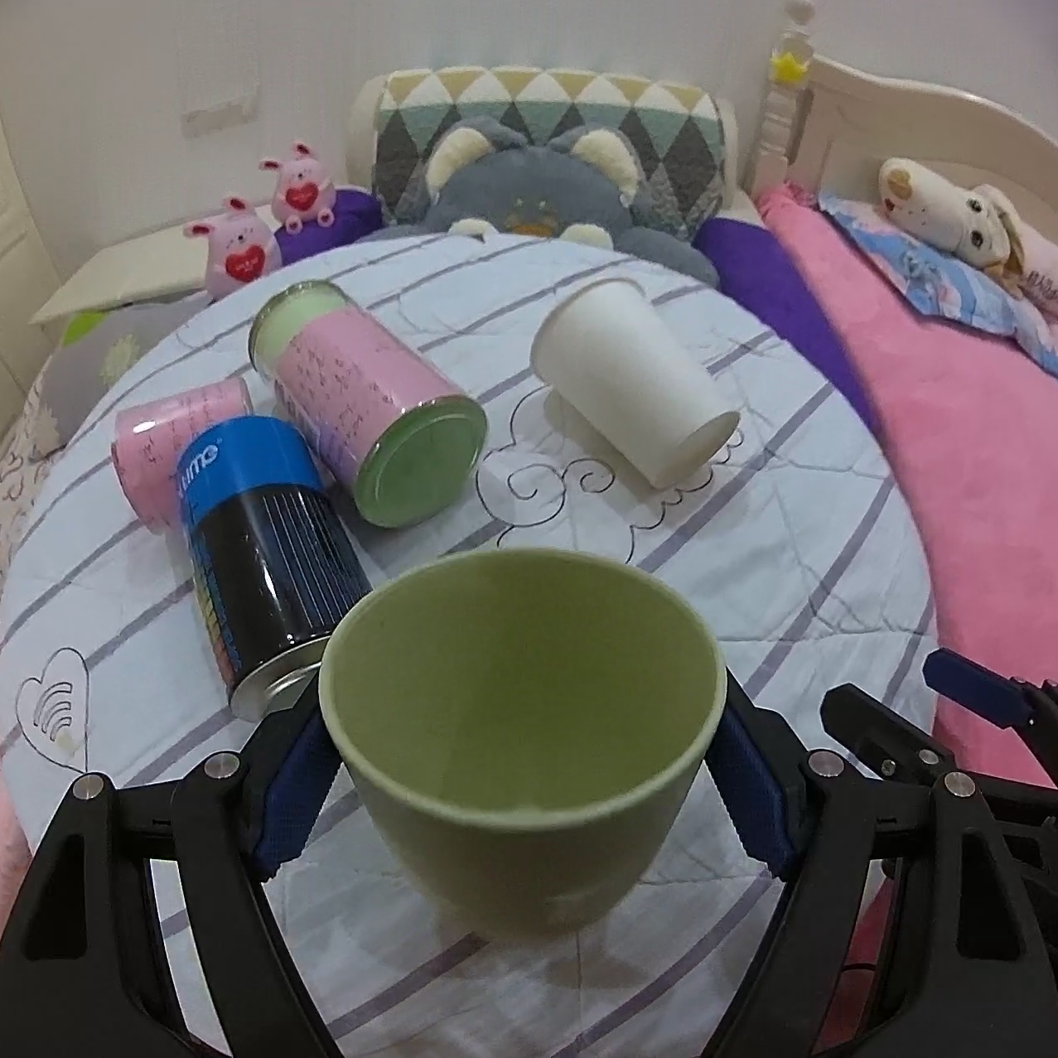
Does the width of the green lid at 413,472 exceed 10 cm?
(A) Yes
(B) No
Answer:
B
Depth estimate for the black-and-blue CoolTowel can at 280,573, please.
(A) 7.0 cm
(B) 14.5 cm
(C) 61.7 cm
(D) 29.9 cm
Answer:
B
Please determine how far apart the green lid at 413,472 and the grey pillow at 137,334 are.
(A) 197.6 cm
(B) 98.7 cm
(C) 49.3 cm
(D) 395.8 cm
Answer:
B
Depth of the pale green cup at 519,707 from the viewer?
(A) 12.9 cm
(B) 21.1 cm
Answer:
A
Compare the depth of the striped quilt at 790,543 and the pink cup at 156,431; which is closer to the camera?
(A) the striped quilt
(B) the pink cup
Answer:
B
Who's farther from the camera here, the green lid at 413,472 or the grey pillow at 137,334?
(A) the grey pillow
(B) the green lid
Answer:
A
